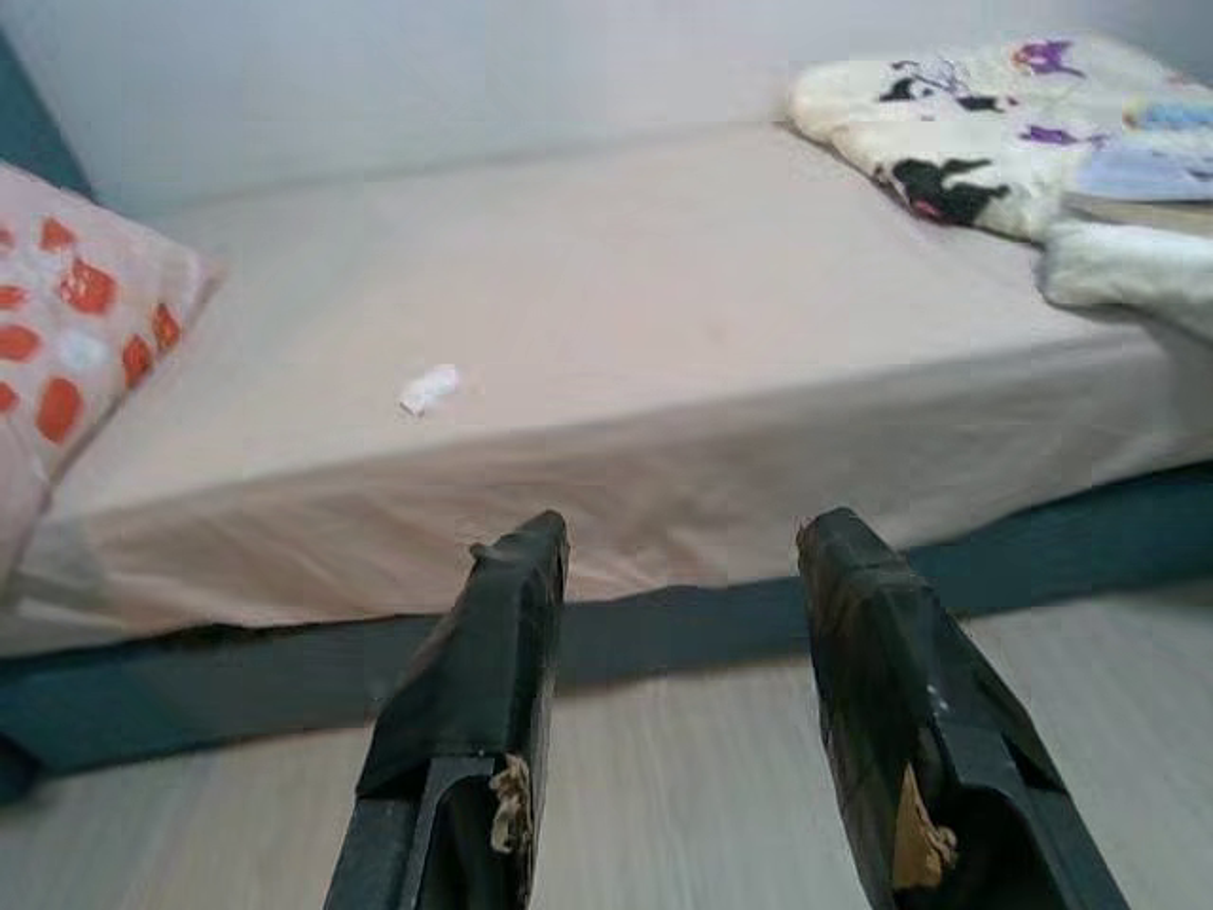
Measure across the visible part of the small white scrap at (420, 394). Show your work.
Real span ≈ 7.2 cm
Edge pixels: (402, 408), (455, 369)
Span in the image = √((455 − 402)² + (408 − 369)²) = 66 px
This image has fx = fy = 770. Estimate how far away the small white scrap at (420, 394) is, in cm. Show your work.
Distance from the camera = focal length × real span / span in the image = 770 × 7.2 / 66 = 84.0 cm
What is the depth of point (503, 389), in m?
0.798
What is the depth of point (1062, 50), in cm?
129.1
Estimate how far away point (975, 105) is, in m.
1.158
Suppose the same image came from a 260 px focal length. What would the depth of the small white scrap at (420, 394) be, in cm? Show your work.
Distance from the camera = focal length × real span / span in the image = 260 × 7.2 / 66 = 28.4 cm
